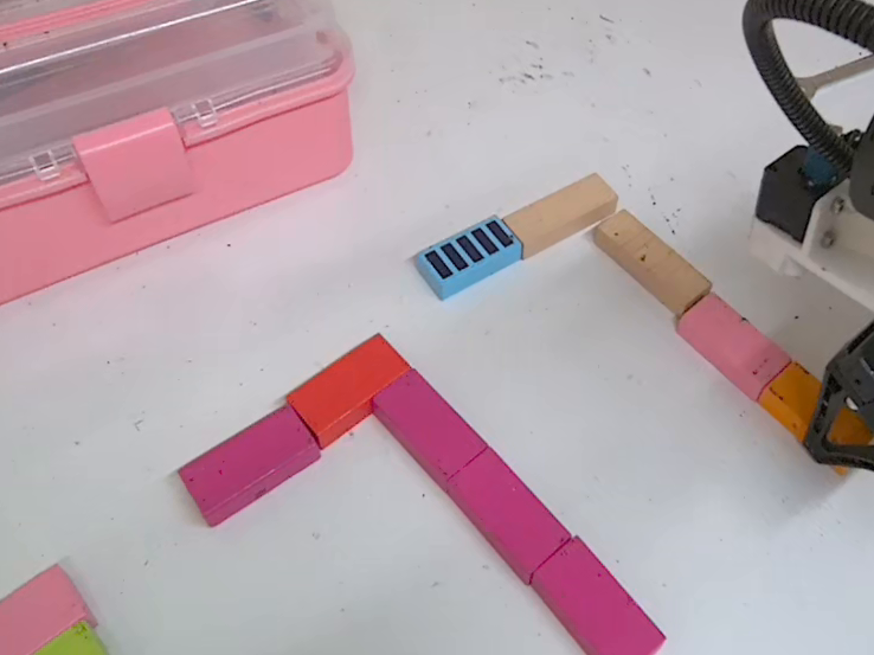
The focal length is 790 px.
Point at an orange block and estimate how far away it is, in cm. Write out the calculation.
Location: (333, 398)
Endpoints: (305, 423), (396, 351)
Span in the image = √((396 - 305)² + (423 - 351)²) = 116 px
Actual span ≈ 5.8 cm
Depth = focal length · actual span / span in the image = 790 · 5.8 / 116 = 39.5 cm
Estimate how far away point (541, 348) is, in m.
0.445
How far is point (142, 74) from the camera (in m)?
0.396
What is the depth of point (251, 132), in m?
0.442
